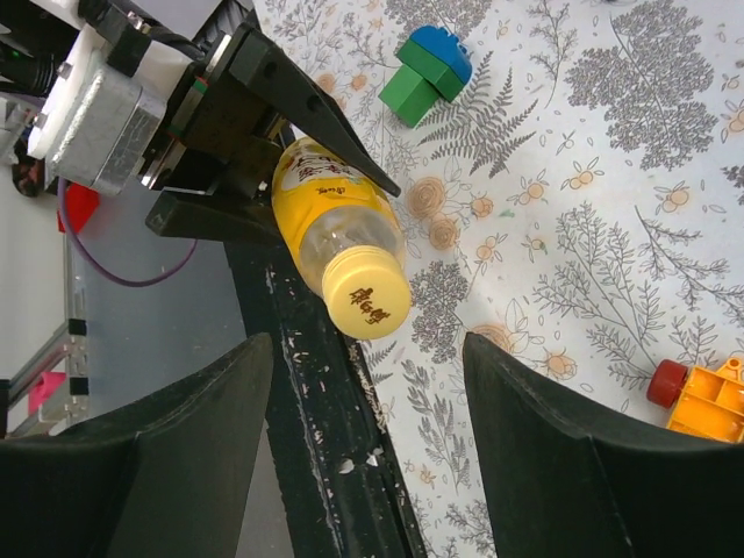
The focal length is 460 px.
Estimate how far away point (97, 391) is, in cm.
71.4
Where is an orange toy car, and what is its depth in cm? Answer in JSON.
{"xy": [709, 398], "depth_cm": 24.8}
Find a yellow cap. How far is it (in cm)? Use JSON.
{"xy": [365, 284], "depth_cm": 15.5}
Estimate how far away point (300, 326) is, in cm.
47.7
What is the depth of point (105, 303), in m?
0.756
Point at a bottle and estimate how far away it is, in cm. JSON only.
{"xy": [337, 221], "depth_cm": 18.7}
